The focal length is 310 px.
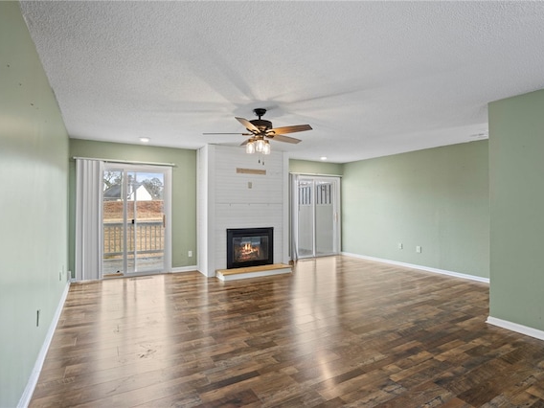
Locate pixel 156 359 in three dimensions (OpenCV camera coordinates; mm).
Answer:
(-992, 1335, 2652)

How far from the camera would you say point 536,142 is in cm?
323

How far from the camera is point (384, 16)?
1953mm

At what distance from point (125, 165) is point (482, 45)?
554cm

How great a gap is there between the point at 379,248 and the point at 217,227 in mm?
3960

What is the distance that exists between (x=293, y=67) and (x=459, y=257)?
5104 mm

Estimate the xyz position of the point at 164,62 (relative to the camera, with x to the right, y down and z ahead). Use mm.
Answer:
(-888, -1162, 2543)

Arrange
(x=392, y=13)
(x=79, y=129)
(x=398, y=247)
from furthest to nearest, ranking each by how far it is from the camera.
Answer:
(x=398, y=247) > (x=79, y=129) > (x=392, y=13)

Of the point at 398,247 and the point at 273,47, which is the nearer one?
the point at 273,47

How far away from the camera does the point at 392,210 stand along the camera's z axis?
23.7 feet

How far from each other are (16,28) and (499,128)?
4.40m

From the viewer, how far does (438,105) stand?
3.71 metres

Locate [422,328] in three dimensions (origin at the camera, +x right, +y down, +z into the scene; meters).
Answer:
(1.63, 1.34, 3.41)

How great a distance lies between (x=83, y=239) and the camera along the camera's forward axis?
17.4ft

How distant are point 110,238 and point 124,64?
411cm

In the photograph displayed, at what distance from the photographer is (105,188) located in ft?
18.7

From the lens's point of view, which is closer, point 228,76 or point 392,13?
point 392,13

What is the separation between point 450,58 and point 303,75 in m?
1.19

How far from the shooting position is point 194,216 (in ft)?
21.1

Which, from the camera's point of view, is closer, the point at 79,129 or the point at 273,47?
the point at 273,47

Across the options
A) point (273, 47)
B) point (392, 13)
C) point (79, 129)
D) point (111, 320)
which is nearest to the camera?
point (392, 13)

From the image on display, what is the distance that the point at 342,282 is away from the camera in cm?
545

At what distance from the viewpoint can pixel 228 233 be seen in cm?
603
